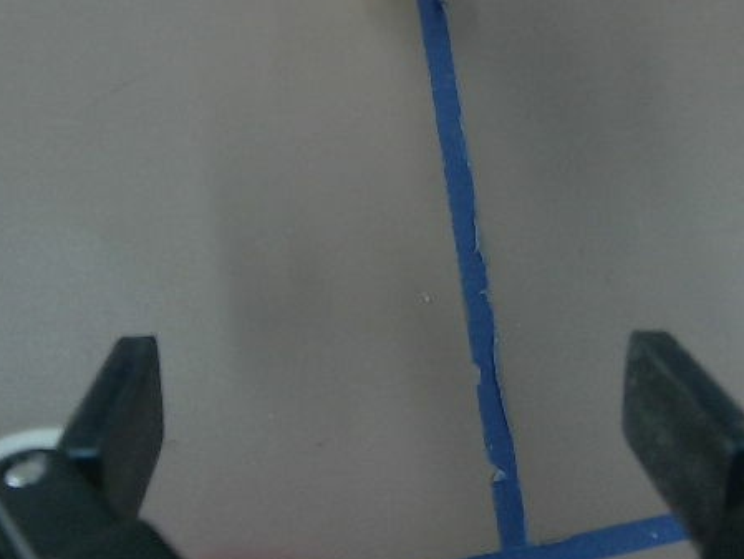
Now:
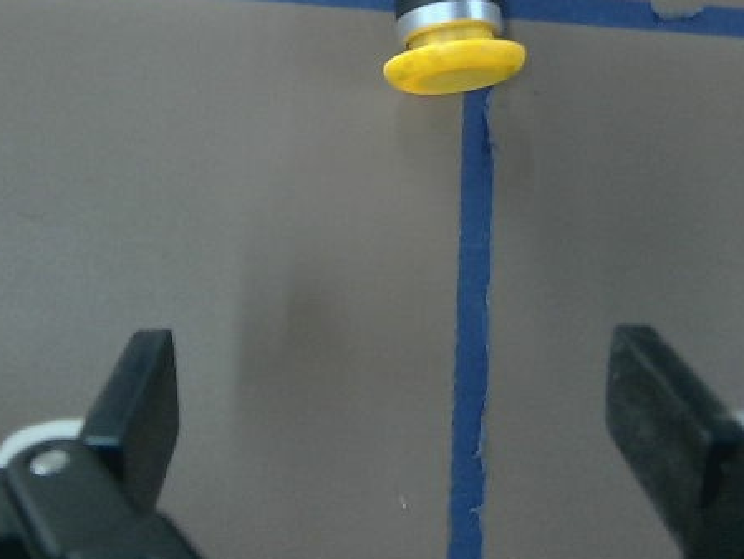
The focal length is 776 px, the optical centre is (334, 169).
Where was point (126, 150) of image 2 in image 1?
[142, 57]
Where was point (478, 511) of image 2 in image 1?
[486, 292]
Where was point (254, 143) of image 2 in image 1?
[248, 34]
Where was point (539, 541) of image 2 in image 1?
[537, 305]
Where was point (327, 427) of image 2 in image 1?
[354, 249]
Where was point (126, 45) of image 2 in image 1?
out of view
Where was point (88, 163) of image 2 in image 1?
[112, 74]
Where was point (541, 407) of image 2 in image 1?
[519, 203]
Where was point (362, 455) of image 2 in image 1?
[386, 266]
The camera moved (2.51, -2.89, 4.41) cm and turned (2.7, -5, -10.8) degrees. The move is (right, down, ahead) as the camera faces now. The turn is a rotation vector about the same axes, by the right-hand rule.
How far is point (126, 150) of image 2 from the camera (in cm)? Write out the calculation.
In image 1: (142, 57)
Lens distortion: small
With the camera's turn undone = (142, 57) rotated by (-2.7, 5, 10.8) degrees = (233, 69)
Disparity in x = 233 − 126 = 107 px
Pixels from centre = 233 − 334 = -101 px
Depth = (focal length × move right − pixels from centre × move ahead) ÷ disparity = (776 × 2.51 − (-101) × 4.41) ÷ 107 = (1947.76 − (-445.41)) ÷ 107 = 2393.17 ÷ 107 = 22.4 cm
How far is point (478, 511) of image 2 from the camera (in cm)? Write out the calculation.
In image 1: (486, 292)
Lens distortion: small
With the camera's turn undone = (486, 292) rotated by (-2.7, 5, 10.8) degrees = (529, 366)
Disparity in y = 366 − 511 = -145 px
Pixels from centre = 366 − 169 = 197 px
Depth = (focal length × move down − pixels from centre × move ahead) ÷ disparity = (776 × (-2.89) − 197 × 4.41) ÷ (-145) = (-2242.64 − 868.77) ÷ (-145) = -3111.41 ÷ (-145) = 21.5 cm
